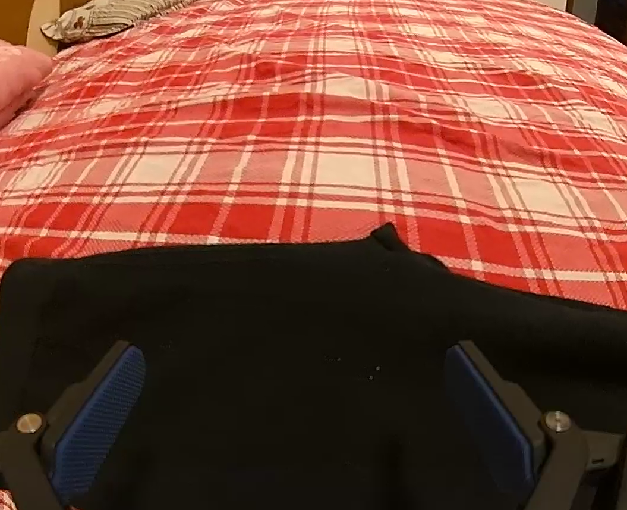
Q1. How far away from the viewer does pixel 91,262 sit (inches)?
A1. I'd estimate 7.5 in.

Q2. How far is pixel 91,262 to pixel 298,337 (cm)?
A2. I get 13.2 cm.

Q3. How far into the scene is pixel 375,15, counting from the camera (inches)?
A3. 25.6 in from the camera.

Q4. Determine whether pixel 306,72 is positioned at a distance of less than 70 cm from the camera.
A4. yes

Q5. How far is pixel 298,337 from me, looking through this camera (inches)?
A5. It's 6.6 in away.

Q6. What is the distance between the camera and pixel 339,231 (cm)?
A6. It's roughly 22.8 cm from the lens.

